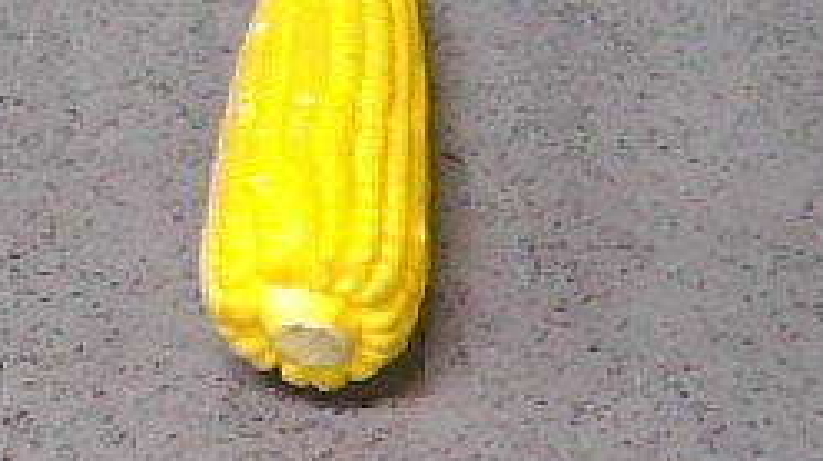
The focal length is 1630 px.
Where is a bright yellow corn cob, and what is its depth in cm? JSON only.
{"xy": [313, 253], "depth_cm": 34.9}
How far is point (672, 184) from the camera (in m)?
0.421
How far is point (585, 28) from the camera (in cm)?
47.1
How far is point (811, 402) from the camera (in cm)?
36.5
